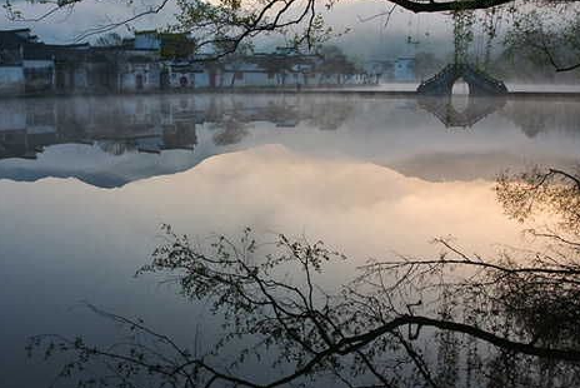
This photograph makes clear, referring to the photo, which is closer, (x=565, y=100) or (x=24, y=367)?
(x=24, y=367)

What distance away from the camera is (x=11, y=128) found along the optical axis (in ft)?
68.6

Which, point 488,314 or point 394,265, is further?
point 394,265

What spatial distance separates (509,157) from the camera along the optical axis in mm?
16102

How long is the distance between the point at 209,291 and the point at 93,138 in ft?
46.1

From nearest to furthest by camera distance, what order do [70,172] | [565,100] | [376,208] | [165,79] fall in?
[376,208] → [70,172] → [565,100] → [165,79]

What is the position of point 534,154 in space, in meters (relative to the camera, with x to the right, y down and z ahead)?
(7.07, -1.15, 16.60)

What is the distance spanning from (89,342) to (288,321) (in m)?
1.90

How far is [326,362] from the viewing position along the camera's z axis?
4.85 metres

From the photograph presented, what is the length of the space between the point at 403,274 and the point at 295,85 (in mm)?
65563

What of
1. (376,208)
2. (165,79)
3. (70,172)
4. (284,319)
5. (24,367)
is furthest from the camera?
(165,79)

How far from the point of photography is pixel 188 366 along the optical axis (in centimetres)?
464

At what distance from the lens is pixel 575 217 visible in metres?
9.58

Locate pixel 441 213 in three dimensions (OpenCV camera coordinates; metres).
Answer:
(2.60, 0.33, 9.75)

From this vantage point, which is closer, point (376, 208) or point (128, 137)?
point (376, 208)

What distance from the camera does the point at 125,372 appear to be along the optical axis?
4.48 metres

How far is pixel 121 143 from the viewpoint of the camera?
1763 centimetres

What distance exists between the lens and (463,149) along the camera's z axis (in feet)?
57.8

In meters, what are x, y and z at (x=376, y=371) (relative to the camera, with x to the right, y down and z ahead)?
(0.72, 1.49, 4.76)

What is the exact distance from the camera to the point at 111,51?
54.1 metres

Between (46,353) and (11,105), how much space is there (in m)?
33.5

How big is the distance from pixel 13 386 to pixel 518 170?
12.5 meters

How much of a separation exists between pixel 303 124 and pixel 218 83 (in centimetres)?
4244
